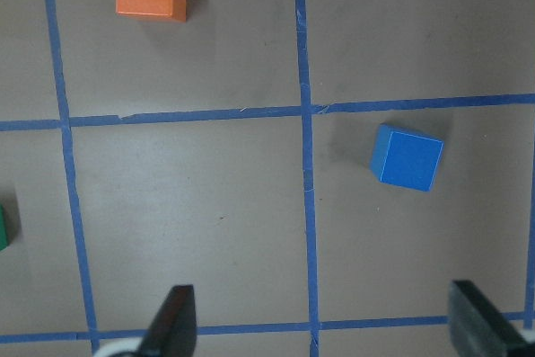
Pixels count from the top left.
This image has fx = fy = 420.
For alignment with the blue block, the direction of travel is right.
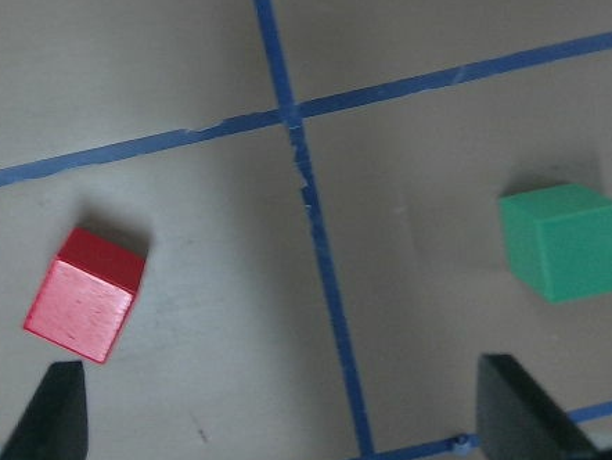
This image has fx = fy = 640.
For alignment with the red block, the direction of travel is left.
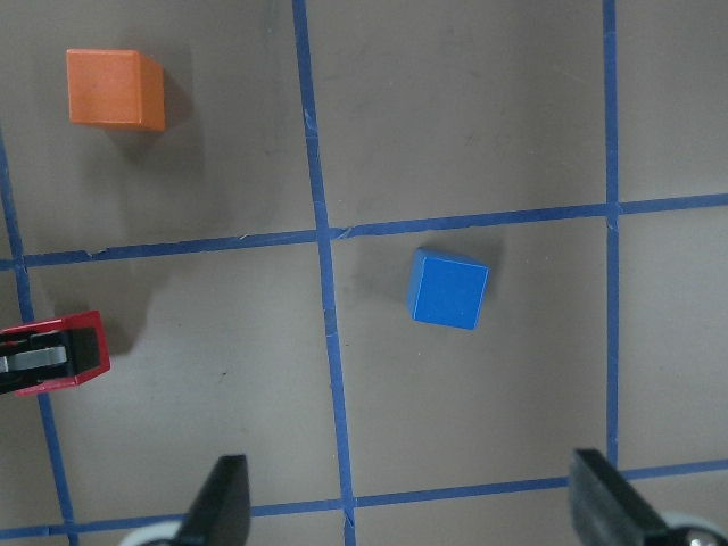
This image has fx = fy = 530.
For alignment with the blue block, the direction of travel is right.
